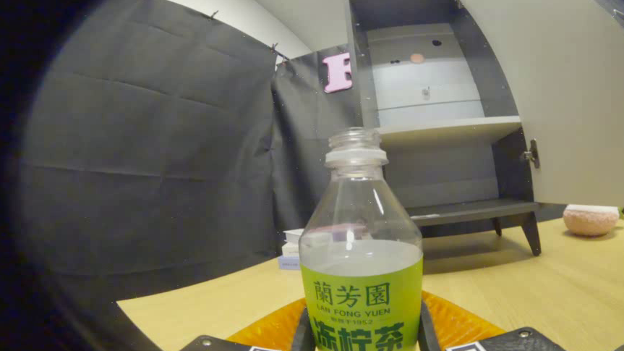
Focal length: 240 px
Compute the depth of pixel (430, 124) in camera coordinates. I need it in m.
From where the picture was taken, pixel (430, 124) is about 0.411 metres away.
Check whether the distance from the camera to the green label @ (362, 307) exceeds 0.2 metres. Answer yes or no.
No.
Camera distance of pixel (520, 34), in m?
The camera is separated from pixel (520, 34) by 0.219 metres.
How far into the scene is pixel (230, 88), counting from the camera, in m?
The scene depth at pixel (230, 88) is 1.150 metres.
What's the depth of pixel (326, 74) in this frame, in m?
Measured from the camera, pixel (326, 74) is 1.336 metres away.
